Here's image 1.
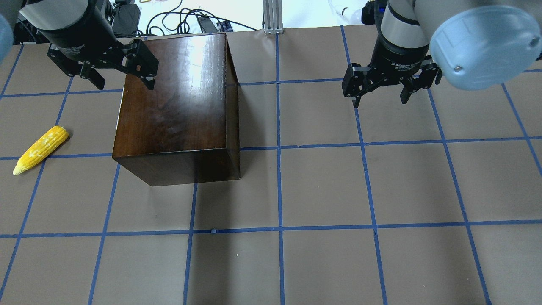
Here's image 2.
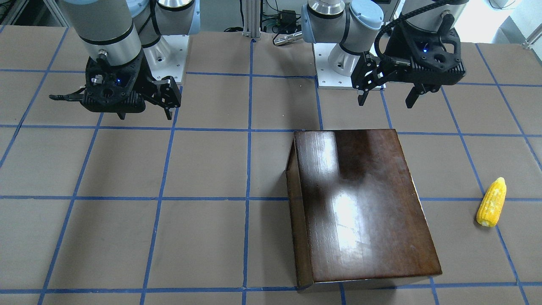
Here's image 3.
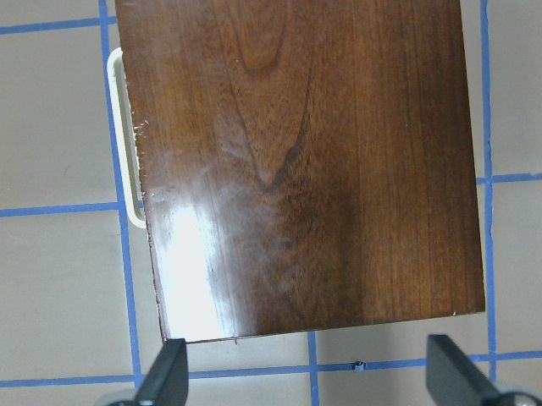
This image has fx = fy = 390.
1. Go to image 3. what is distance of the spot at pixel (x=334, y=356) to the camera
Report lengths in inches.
Around 20.8 inches.
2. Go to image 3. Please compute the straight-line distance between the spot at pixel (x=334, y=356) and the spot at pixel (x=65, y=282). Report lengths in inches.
Somewhere around 14.9 inches.
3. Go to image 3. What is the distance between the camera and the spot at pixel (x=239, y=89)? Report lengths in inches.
11.8 inches from the camera.
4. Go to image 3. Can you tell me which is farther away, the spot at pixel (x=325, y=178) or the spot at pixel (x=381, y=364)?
The spot at pixel (x=381, y=364) lies farther out.
